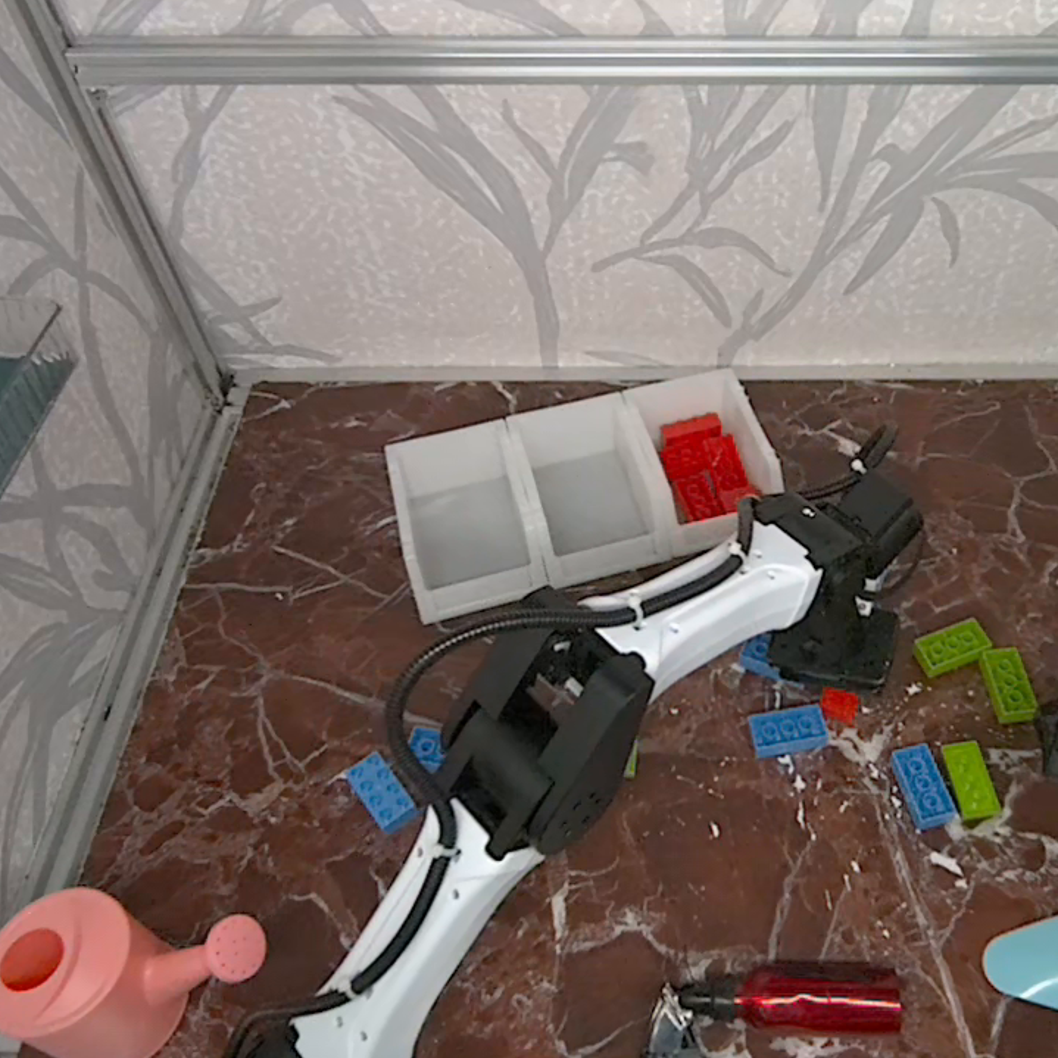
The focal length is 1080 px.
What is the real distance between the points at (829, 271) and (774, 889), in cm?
63.5
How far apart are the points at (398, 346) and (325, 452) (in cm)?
15.6
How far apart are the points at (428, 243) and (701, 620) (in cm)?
65.0
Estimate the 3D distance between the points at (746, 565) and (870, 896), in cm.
35.0
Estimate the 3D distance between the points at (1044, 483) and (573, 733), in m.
0.72
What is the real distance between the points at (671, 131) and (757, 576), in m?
0.53
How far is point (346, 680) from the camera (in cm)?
98.7
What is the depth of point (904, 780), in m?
0.91
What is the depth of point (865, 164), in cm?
107.2
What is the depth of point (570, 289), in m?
1.19
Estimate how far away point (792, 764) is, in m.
0.94
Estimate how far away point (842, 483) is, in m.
0.84
